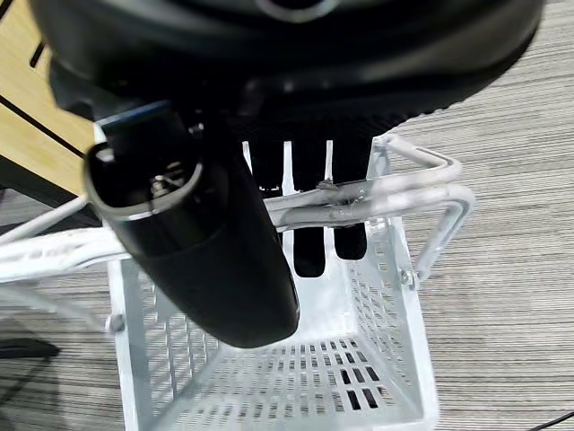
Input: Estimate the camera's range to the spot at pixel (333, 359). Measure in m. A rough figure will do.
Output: about 0.31 m
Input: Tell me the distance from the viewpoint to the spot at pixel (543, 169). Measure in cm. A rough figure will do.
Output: about 61 cm
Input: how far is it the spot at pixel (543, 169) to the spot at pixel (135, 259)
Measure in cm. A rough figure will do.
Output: about 83 cm
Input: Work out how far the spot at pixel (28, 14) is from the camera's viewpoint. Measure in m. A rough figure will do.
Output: about 0.59 m
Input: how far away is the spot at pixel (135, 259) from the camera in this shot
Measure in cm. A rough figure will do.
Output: about 6 cm
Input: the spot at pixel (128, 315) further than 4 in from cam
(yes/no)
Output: yes
